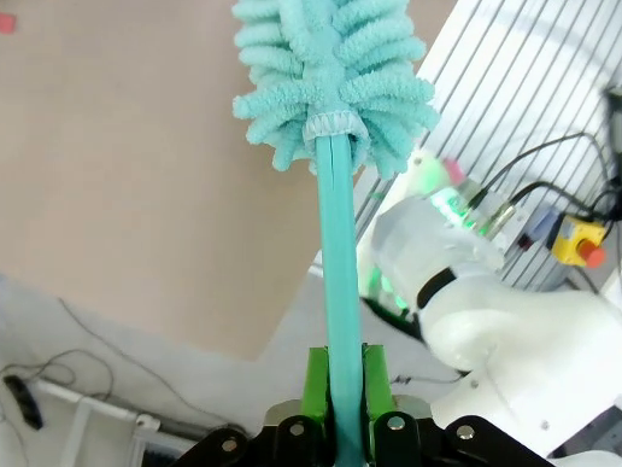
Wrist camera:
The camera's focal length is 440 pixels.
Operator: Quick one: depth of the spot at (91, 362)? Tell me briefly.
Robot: Depth: 1605 mm.
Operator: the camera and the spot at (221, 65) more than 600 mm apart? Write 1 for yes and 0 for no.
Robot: 0
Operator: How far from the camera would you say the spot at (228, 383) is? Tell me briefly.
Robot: About 1709 mm from the camera.
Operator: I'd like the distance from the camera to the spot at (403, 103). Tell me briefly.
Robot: 121 mm or so.
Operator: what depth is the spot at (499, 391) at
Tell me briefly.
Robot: It's roughly 336 mm from the lens.
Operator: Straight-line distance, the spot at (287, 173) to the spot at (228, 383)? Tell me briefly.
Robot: I'd say 1467 mm.
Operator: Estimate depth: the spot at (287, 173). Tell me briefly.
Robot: Its depth is about 445 mm.
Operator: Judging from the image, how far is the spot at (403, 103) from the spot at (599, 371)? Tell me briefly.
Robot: Around 313 mm, point to point.
